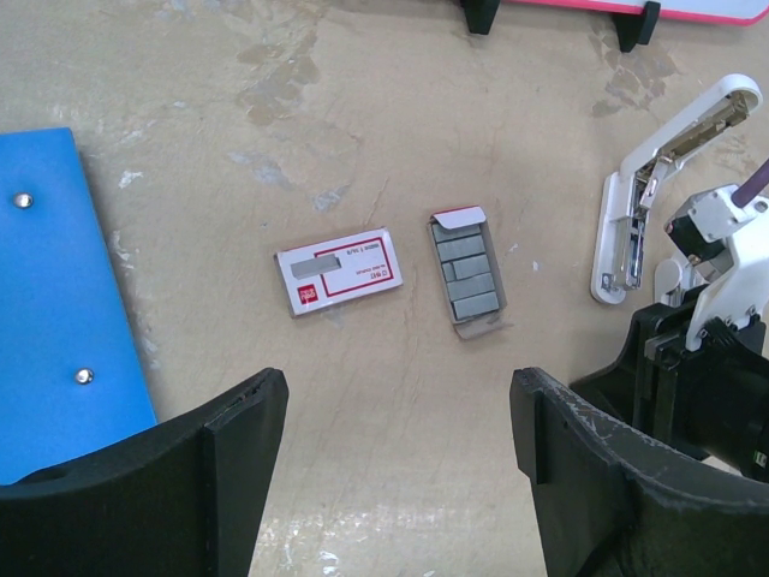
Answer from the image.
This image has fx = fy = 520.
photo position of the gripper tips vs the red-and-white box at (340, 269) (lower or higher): lower
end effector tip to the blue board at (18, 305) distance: 204 millimetres
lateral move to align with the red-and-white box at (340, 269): 45 millimetres to the left
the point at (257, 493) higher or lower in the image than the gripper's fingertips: lower
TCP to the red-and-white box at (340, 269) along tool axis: 133 millimetres
